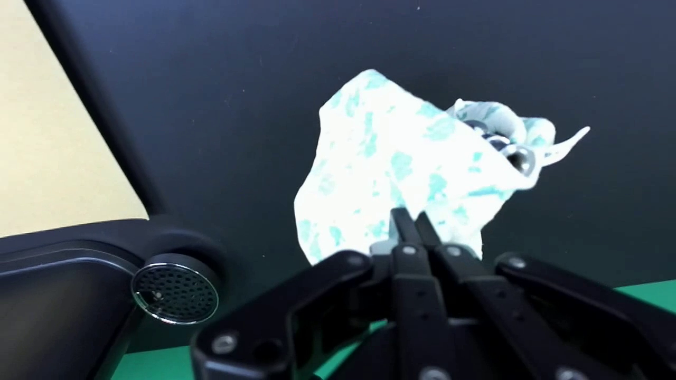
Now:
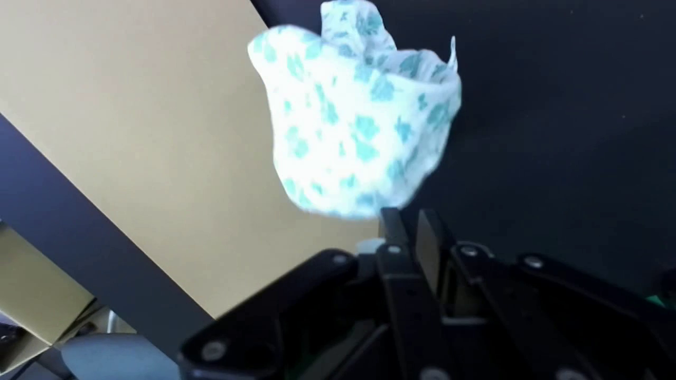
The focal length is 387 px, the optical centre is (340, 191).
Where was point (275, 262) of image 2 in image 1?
out of view
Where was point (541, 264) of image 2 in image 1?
on the gripper
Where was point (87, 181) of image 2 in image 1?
out of view
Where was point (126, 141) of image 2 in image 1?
out of view
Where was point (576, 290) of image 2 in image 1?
on the gripper
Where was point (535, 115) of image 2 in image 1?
[301, 92]
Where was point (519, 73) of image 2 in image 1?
[286, 34]
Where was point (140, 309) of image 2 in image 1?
out of view
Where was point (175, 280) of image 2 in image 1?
out of view
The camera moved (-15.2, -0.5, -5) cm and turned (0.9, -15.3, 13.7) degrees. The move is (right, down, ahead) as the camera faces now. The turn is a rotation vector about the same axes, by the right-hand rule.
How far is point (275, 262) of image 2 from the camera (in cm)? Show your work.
Same point in image 1: out of view, so can't triangulate
Depth by eye ≈ 50.5 cm
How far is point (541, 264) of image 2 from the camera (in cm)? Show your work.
Same point in image 1: it moves with the camera, so can't triangulate
Depth by eye ≈ 12.0 cm
